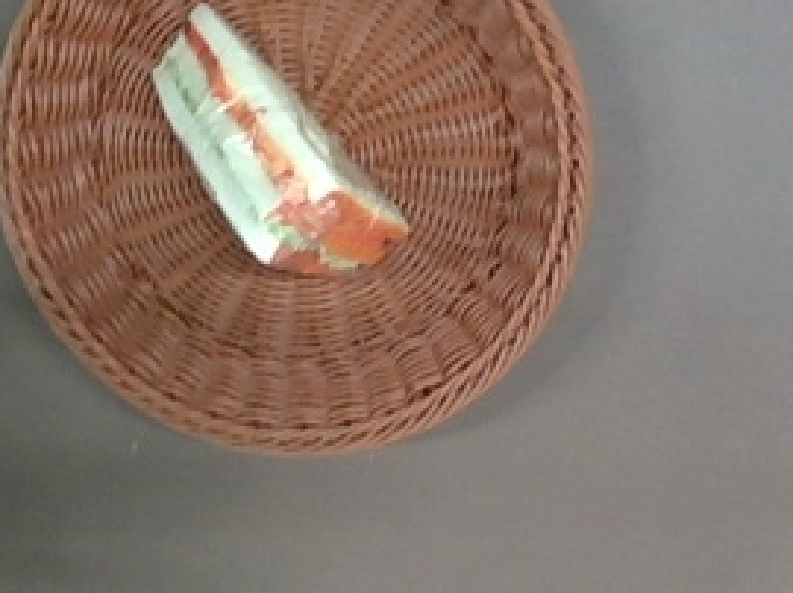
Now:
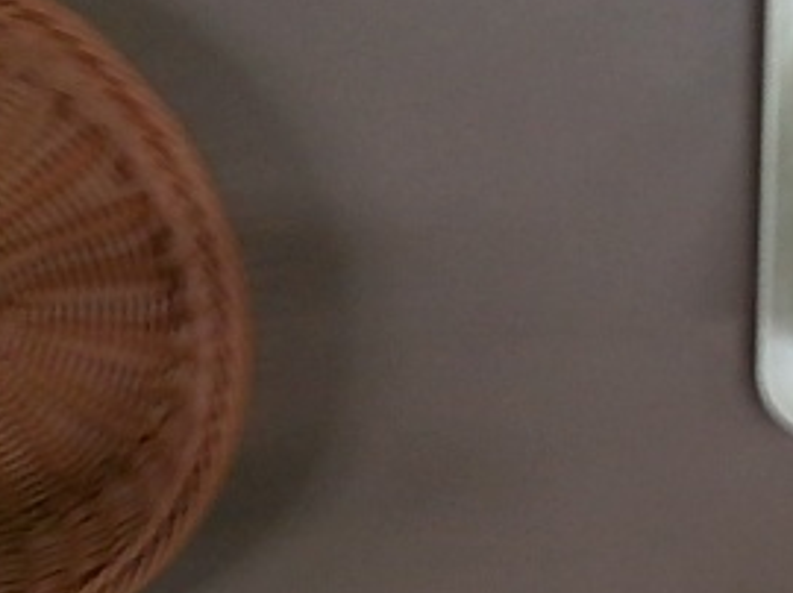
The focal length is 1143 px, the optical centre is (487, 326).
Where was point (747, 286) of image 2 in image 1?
out of view
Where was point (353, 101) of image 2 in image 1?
[670, 27]
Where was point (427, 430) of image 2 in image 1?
[691, 303]
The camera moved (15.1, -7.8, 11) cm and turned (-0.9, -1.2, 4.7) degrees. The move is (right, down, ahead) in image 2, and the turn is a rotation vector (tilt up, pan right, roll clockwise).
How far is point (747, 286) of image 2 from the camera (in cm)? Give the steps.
Match in image 1: out of view, so can't triangulate
Estimated depth ≈ 49.9 cm
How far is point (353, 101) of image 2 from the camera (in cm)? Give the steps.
Match in image 1: (670, 27)
Lens distortion: small
Corrected for the turn = (670, 27) rotated by (0.9, 1.2, -4.7) degrees = (669, -8)
Parallax in x = 669 - 353 = 316 px
Pixels from centre = 669 - 487 = 182 px
Depth = (focal length * move right - pixels from centre * move ahead) / parallax = (1143 * 15.1 - 182 * 11) / 316 = (17259.3 - 2002) / 316 = 15257.3 / 316 = 48.3 cm
